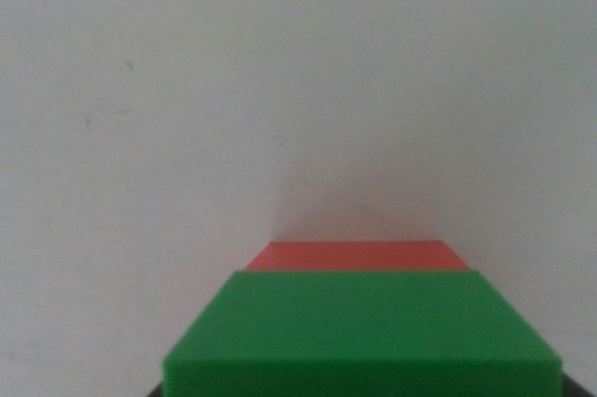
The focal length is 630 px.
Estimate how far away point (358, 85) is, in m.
0.171
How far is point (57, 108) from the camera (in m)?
0.174
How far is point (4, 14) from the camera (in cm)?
17.2
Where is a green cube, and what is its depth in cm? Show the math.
Position in the image: (358, 378)
Endpoints: (165, 379), (560, 379)
Apparent size = 560 − 165 = 395 px
True size ≈ 5.3 cm
Depth = focal length × true size ÷ apparent size = 630 × 5.3 ÷ 395 = 8.5 cm
